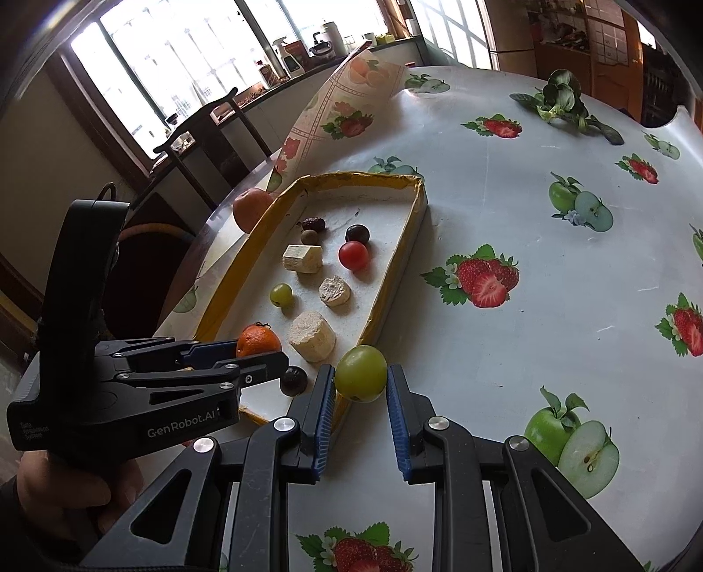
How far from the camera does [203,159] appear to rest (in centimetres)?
94.0

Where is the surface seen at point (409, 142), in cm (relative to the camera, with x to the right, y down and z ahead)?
(7.5, -23.9, 35.0)

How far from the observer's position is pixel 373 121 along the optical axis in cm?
39.7

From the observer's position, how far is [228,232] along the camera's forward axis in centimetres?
51.3

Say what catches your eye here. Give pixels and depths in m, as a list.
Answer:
- mandarin (258,340): 0.175 m
- green grape (361,373): 0.114 m
- dark chair (207,132): 0.874 m

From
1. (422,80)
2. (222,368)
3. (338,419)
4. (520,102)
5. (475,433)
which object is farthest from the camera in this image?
(422,80)

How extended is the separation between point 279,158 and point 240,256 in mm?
219

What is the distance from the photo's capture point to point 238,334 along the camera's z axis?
29.4 centimetres

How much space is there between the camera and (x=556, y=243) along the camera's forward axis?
0.724ft

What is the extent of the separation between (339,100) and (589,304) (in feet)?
1.651

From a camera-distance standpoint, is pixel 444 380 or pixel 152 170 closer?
pixel 444 380

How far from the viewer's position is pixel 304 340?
22.2 centimetres

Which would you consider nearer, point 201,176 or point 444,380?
point 444,380

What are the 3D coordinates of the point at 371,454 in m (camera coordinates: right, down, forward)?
(0.009, 0.115, 0.182)

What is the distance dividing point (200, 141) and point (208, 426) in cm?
126.4

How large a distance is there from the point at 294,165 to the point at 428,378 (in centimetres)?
40.9

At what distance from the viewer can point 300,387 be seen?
0.716 ft

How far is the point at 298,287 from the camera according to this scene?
300 millimetres
